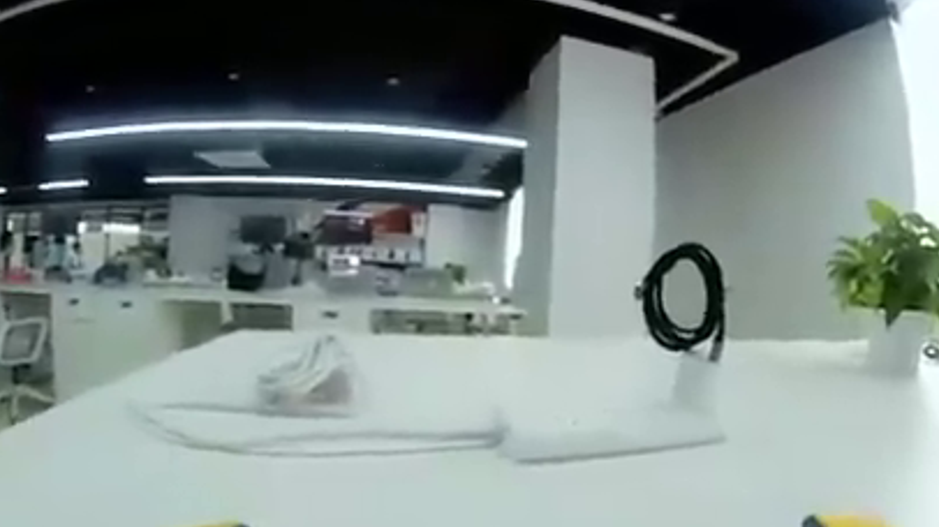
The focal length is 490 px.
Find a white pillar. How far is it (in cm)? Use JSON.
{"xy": [593, 114], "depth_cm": 307.6}
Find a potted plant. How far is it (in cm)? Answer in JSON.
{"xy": [896, 273], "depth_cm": 76.9}
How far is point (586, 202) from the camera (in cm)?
310.3
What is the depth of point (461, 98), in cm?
423.7
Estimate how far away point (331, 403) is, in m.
0.460
